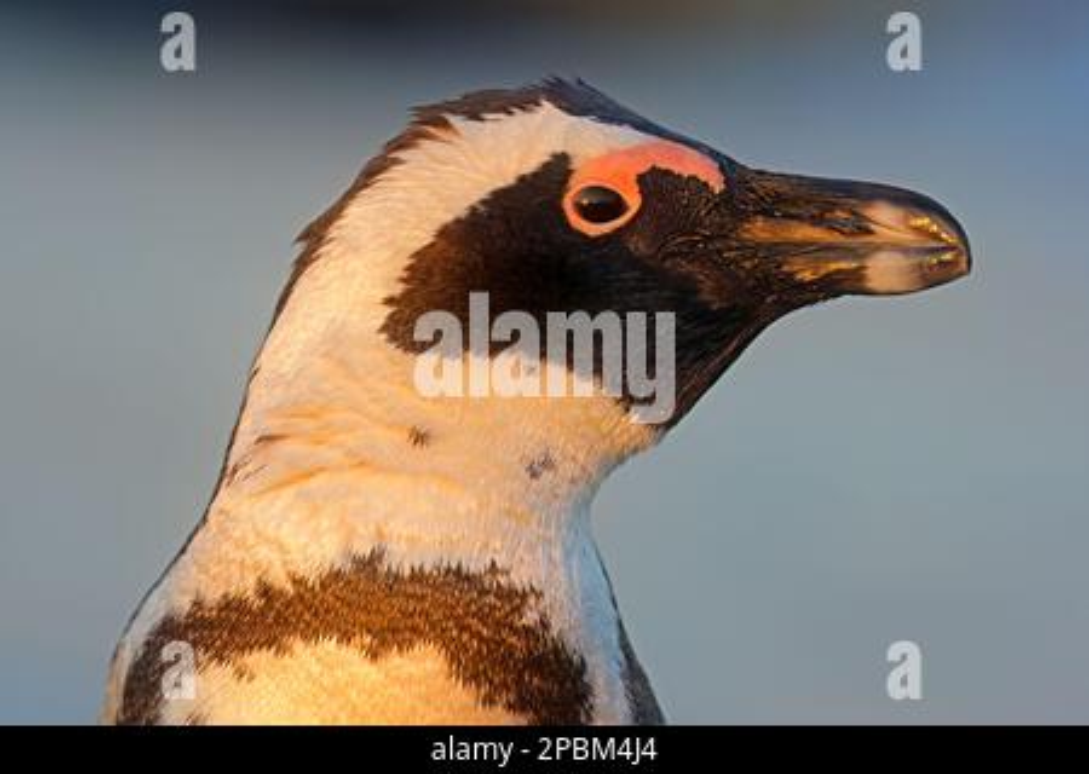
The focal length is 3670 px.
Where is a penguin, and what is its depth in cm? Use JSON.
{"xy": [480, 484], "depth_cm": 78.8}
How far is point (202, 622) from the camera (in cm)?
77.9
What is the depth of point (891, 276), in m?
0.824
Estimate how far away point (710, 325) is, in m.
0.823
